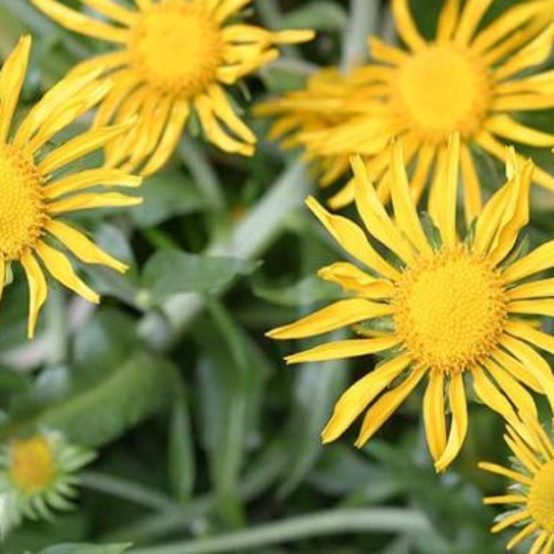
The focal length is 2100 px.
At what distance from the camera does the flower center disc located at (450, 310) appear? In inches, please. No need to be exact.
Maybe 14 inches.
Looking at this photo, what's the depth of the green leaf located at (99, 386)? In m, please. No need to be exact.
That's 0.46 meters.
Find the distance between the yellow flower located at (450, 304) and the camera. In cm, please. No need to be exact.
Close to 37 centimeters.
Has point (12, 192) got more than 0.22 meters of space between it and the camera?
Yes.
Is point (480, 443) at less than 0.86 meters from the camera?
Yes.
